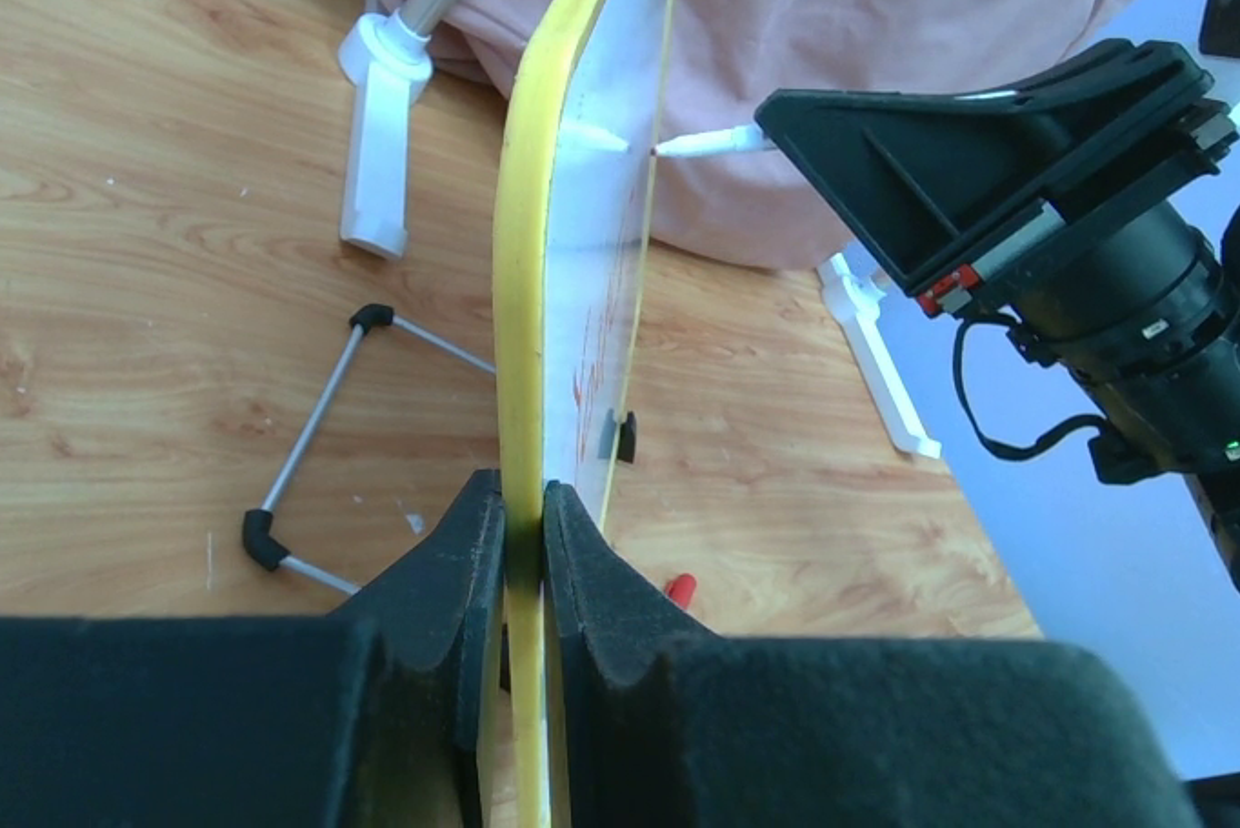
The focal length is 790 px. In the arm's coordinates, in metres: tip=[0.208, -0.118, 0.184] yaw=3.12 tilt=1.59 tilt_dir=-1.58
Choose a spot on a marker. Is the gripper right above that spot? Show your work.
Marker: pixel (730, 141)
Going straight down, the gripper lands at: (523, 496)
Gap right in the picture ≈ 0.076 m
Gap up in the picture ≈ 0.177 m
Picture right, in the arm's axes = (cos(yaw), sin(yaw)) = (cos(3.12), sin(3.12)) = (-1.000, 0.022)
Picture up, in the arm's axes = (-sin(yaw), cos(yaw)) = (-0.022, -1.000)
Move = gap right × picture right + gap up × picture up = 0.076 × (-1.000, 0.022) + 0.177 × (-0.022, -1.000) = (-0.080, -0.175) m
Goal = tip + move = (0.208, -0.118) + (-0.080, -0.175) = (0.128, -0.293) m
Length of the move = √((-0.080)² + (-0.175)²) = 0.192 m
Lined up (within 0.02 m)? 0.192 ≥ 0.02, so no
